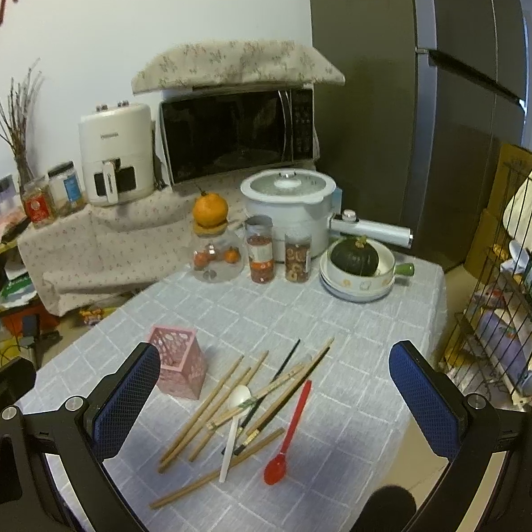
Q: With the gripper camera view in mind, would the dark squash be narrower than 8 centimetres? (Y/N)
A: N
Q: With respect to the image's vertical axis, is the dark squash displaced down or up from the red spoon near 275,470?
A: up
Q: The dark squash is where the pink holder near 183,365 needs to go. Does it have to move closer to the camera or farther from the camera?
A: farther
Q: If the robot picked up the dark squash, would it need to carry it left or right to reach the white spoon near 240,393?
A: left
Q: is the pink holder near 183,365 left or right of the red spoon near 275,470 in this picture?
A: left
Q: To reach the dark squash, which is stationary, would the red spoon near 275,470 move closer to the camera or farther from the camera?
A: farther
